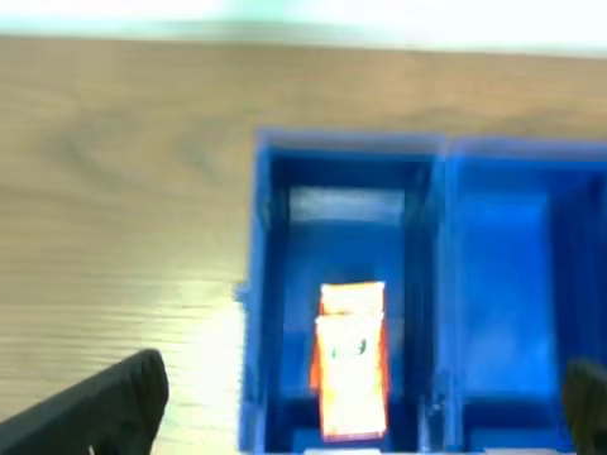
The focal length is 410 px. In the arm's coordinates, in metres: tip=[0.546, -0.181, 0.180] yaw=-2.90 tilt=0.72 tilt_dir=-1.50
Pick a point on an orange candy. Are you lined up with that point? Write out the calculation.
Orange candy: at (353, 360)
Going straight down, the gripper lands at: (334, 349)
Error right in the picture ≈ 0.011 m
Error up in the picture ≈ -0.006 m
Picture right, in the arm's axes = (cos(yaw), sin(yaw)) = (cos(-2.90), sin(-2.90)) = (-0.971, -0.239)
Picture up, in the arm's axes = (-sin(yaw), cos(yaw)) = (0.239, -0.971)
Move = error right · picture right + error up · picture up = 0.011 · (-0.971, -0.239) + (-0.006) · (0.239, -0.971) = (-0.012, 0.003) m
Goal = tip + move = (0.546, -0.181) + (-0.012, 0.003) = (0.534, -0.178) m
Length of the move = √((-0.012)² + 0.003²) = 0.012 m
Lined up (within 0.02 m)? 0.012 < 0.02, so yes
